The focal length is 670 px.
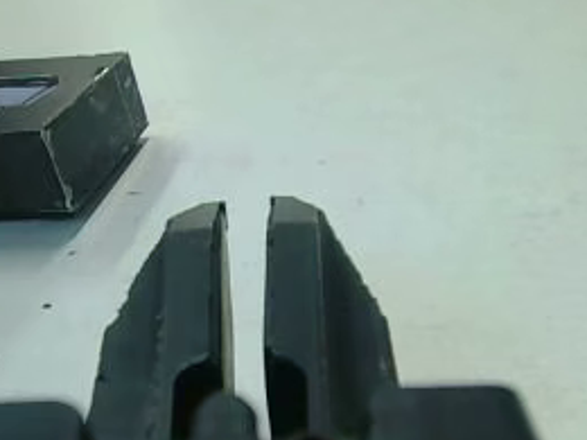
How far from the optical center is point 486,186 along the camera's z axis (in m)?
0.166

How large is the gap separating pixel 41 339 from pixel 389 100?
0.123 m

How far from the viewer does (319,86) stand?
22.8 cm

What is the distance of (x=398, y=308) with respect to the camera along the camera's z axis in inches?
5.49

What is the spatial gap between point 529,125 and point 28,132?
0.133 meters

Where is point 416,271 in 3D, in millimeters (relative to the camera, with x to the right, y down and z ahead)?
(26, 11, 147)

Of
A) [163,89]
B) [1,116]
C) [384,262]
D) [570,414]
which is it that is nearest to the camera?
[570,414]

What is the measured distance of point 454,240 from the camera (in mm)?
152

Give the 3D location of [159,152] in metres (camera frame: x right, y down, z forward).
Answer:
(-0.044, -0.022, 0.216)

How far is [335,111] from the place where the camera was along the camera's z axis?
212mm

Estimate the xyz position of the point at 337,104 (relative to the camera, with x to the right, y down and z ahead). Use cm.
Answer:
(1.4, -3.6, 21.4)

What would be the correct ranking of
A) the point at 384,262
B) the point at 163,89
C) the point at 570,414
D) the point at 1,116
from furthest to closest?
the point at 163,89 → the point at 1,116 → the point at 384,262 → the point at 570,414

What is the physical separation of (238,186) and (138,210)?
0.030 m

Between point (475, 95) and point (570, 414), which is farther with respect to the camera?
point (475, 95)

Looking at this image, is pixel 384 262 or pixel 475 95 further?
pixel 475 95

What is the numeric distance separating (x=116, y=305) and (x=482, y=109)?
115mm

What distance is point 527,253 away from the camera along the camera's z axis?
144mm

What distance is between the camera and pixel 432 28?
0.245 metres

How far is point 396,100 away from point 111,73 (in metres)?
0.088

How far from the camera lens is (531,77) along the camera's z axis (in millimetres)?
202

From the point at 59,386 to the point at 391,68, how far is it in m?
0.147

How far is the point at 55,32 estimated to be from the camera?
342mm

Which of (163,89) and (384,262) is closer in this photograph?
(384,262)
